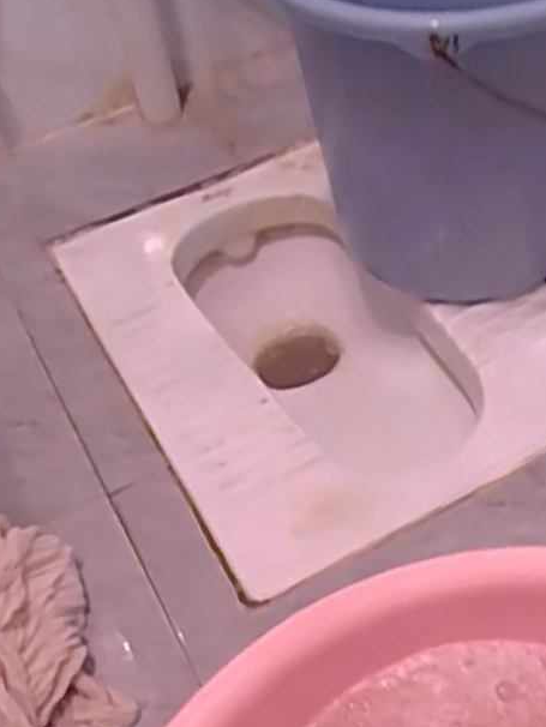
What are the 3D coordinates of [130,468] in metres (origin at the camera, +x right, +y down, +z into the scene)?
(-0.125, 0.092, 0.807)

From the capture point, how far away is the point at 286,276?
1102mm

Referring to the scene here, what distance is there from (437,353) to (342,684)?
1.419 feet

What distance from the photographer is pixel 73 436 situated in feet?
2.795

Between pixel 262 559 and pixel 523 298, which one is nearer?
pixel 262 559

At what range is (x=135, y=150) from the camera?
1.209 metres

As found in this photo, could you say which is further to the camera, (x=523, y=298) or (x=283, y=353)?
(x=283, y=353)

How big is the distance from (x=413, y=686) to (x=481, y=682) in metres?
0.038

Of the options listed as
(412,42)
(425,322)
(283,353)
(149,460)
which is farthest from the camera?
(283,353)

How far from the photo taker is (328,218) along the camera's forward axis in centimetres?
109.4

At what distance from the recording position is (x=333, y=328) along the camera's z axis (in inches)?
44.97

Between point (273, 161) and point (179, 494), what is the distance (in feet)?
1.598

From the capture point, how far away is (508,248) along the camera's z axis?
828mm

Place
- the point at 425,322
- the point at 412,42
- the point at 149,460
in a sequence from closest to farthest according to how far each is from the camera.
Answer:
the point at 412,42, the point at 149,460, the point at 425,322

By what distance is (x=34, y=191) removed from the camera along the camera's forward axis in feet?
3.759

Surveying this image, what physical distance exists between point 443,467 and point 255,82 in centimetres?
68.2

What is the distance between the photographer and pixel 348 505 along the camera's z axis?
733mm

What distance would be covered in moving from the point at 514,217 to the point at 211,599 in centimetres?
41.6

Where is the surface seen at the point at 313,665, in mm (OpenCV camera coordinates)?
(22, 160, 480)

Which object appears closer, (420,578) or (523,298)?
(420,578)

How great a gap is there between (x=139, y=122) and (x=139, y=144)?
30 mm

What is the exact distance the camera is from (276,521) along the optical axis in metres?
0.732

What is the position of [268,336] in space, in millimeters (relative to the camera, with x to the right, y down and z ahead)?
(-5, -33, 1109)
